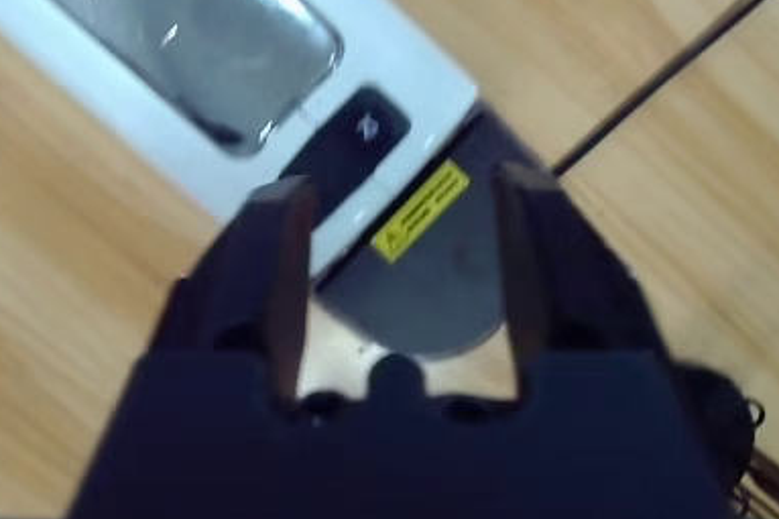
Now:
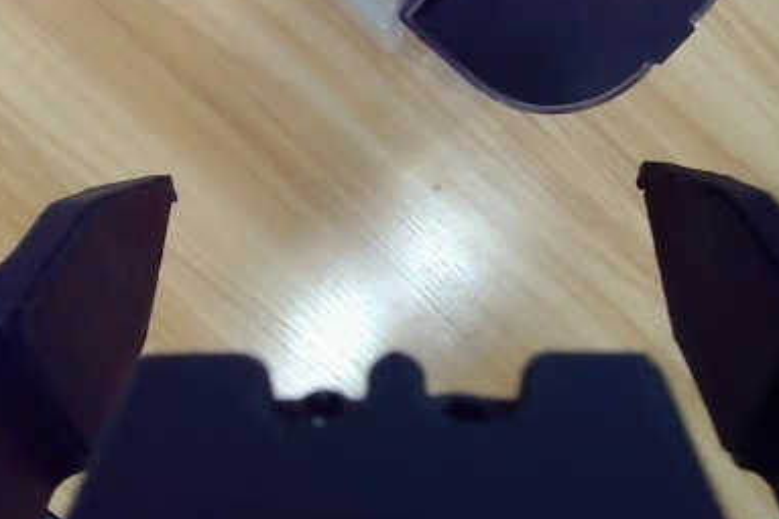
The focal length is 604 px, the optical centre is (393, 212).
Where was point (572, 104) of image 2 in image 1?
[440, 358]
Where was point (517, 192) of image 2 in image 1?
hidden
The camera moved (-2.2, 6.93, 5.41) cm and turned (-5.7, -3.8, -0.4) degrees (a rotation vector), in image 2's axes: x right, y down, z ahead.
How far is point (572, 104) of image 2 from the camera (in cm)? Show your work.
In image 1: (440, 358)
Lens distortion: small
With the camera's turn undone = (440, 358) rotated by (5.7, 3.8, 0.4) degrees = (479, 297)
Shift in y = 297 - 104 = 193 px
Pixels from centre = 297 - 212 = 85 px
Depth = (focal length · move down - pixels from centre · move ahead) / shift = (604 · 6.93 - 85 · 5.41) / 193 = (4185.72 - 459.85) / 193 = 3725.87 / 193 = 19.3 cm
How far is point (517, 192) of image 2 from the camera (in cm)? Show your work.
In image 1: hidden, so can't triangulate
Depth by eye ≈ 36.6 cm
